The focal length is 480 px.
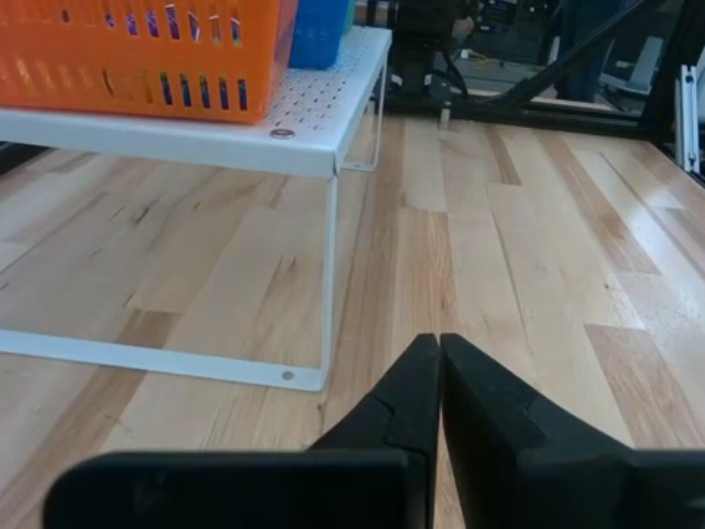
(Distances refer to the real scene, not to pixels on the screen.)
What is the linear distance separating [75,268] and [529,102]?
0.626m

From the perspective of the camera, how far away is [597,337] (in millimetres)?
304

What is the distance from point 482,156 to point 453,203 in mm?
142

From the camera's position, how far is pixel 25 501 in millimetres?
209

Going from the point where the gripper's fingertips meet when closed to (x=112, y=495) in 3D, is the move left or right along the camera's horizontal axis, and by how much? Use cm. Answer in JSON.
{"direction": "left", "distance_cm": 3.9}

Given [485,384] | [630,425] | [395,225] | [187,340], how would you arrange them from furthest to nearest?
[395,225], [187,340], [630,425], [485,384]

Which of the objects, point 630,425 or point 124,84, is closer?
point 124,84

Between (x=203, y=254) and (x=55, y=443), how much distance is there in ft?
0.534

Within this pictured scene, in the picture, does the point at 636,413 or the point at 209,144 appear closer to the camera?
the point at 209,144

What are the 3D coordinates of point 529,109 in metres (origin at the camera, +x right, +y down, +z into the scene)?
(0.261, -0.228, 0.678)

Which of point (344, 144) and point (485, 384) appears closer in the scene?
point (485, 384)

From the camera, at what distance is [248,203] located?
434mm

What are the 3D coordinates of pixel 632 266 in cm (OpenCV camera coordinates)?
(23.6, 0.2, 38.0)

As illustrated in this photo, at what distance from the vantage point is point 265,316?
31.1cm

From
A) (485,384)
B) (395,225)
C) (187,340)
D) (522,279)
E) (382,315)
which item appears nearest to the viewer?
(485,384)

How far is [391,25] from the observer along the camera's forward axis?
63.4cm

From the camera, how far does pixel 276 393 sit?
0.259m

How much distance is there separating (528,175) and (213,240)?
35.0cm

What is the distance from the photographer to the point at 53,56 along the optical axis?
187mm

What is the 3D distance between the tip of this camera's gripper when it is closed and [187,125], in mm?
140

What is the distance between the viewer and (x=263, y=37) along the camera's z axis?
0.174m

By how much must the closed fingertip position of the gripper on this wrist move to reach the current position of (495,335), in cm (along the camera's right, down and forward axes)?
(7.3, 2.7, 19.6)

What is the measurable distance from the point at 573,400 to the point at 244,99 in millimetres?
231

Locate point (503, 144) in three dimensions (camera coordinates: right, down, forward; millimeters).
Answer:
(197, -156, 606)

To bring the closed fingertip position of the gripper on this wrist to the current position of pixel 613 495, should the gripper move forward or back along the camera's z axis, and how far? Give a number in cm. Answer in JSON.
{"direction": "back", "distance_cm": 7.2}

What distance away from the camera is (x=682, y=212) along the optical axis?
1.556 ft

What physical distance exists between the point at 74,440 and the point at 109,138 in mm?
141
